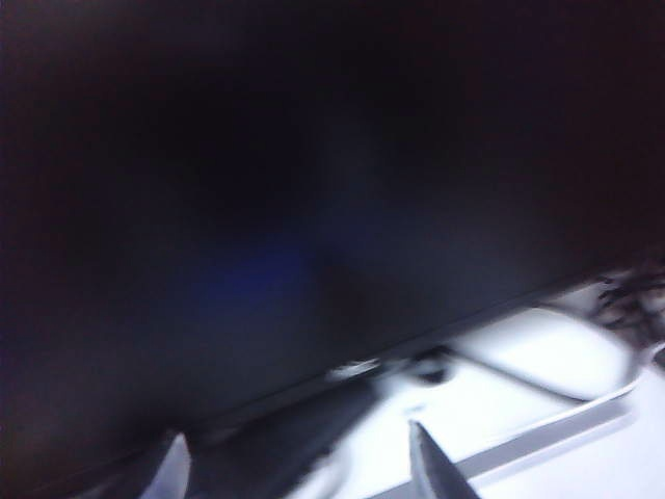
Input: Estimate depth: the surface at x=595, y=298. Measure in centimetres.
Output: The camera is 46.5 centimetres from the surface at x=595, y=298.
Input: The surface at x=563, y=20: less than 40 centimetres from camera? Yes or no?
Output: Yes
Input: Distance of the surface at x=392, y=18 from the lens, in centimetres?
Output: About 23.1 centimetres from the camera.
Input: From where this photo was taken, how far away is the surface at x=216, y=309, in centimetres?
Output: I'd estimate 27.6 centimetres.
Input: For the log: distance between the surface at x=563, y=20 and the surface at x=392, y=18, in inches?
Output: The distance is about 3.9 inches.
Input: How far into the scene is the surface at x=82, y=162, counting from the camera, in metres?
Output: Looks like 0.223 metres.
